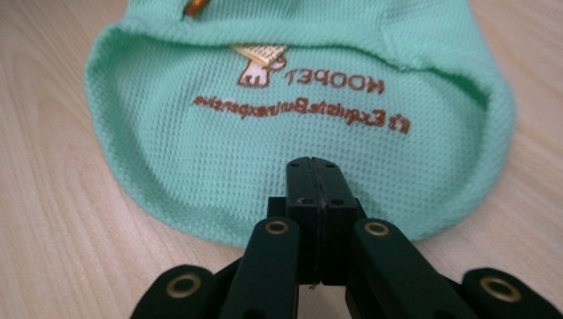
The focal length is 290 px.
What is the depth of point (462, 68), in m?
0.102
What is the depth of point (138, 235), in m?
0.119
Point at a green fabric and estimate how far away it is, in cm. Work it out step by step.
Location: (199, 149)
Edge pixels: (93, 122), (511, 122)
Size in the image = 511 - 93 = 418 px
True size ≈ 15.2 cm
Distance from the camera = focal length × true size / size in the image = 290 × 15.2 / 418 = 10.5 cm
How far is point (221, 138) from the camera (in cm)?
10.9
